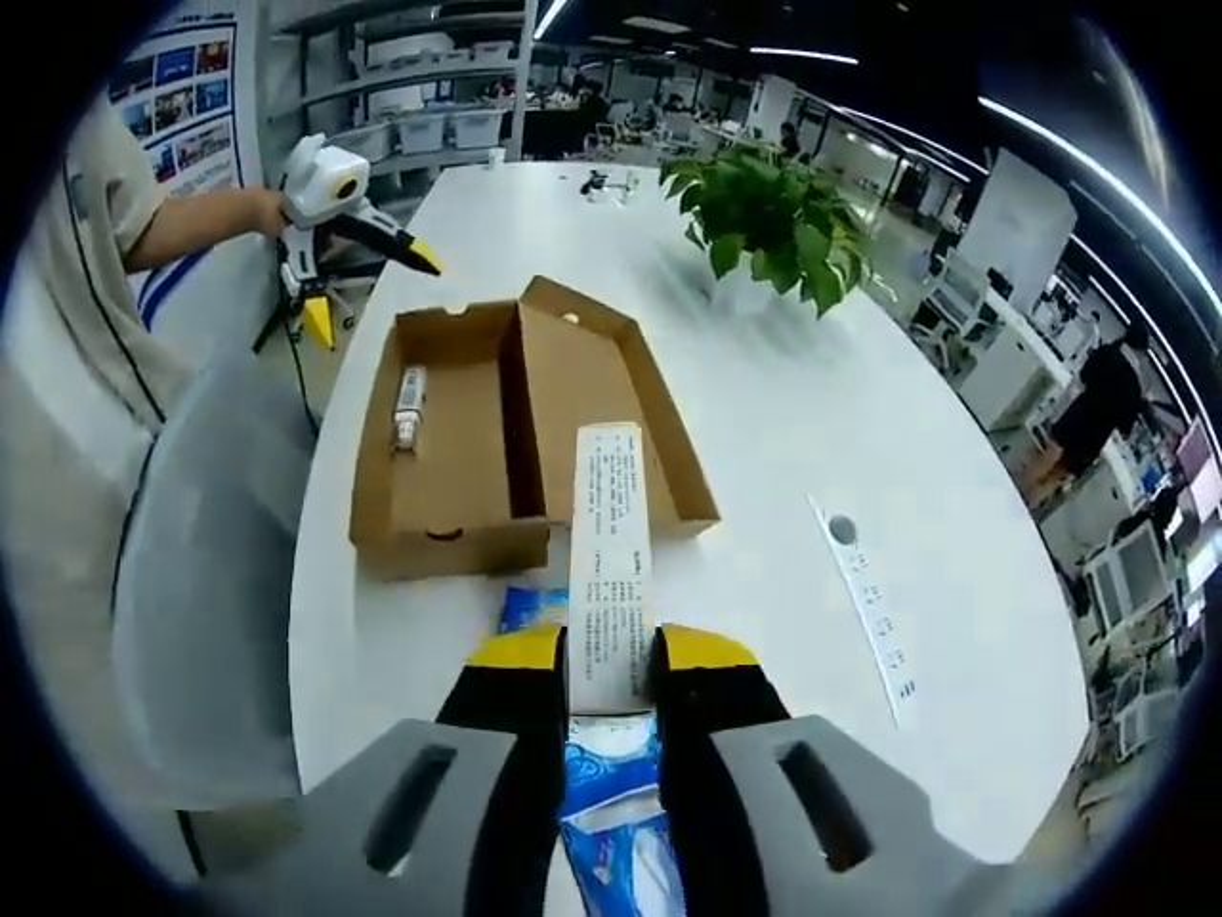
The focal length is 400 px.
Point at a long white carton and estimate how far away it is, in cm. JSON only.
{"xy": [613, 554], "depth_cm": 13.0}
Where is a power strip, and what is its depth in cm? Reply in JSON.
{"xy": [869, 602], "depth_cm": 35.4}
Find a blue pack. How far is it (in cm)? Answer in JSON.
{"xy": [608, 765], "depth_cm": 22.0}
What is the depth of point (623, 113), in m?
4.23
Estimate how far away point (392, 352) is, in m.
0.39
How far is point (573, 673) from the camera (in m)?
0.10
